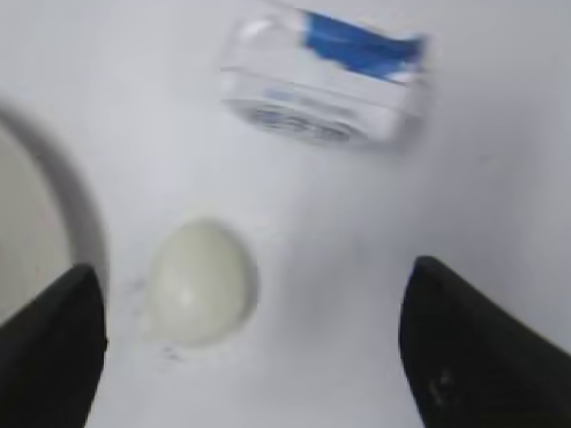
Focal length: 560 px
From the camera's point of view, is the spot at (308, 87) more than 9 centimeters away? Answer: yes
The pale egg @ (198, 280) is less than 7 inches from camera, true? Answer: no
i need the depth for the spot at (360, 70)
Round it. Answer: approx. 18 centimeters
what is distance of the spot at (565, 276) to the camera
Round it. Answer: approx. 28 centimeters
